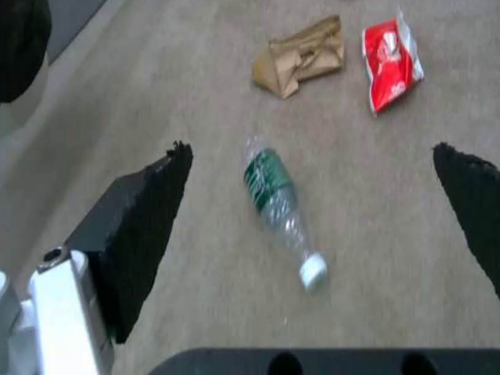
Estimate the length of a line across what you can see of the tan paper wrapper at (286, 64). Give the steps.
Physical span ~ 17.3 cm
Edge pixels: (255, 81), (341, 35)
Span in the image = sqrt((341 - 255)**2 + (81 - 35)**2) = 98 px
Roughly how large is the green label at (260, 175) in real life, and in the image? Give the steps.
Physical span ~ 5.0 cm
Edge pixels: (249, 163), (275, 191)
Span in the image = sqrt((275 - 249)**2 + (191 - 163)**2) = 38 px
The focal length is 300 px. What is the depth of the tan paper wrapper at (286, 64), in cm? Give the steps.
Distance = focal length * physical span / span in the image = 300 * 17.3 / 98 = 53.0 cm
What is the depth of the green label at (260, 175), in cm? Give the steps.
Distance = focal length * physical span / span in the image = 300 * 5.0 / 38 = 39.5 cm
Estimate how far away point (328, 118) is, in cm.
50.8
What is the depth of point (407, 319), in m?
0.338
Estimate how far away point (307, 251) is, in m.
0.389
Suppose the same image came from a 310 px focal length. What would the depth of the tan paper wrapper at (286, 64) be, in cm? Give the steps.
Distance = focal length * physical span / span in the image = 310 * 17.3 / 98 = 54.7 cm
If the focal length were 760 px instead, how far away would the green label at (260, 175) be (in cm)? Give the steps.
Distance = focal length * physical span / span in the image = 760 * 5.0 / 38 = 100.0 cm
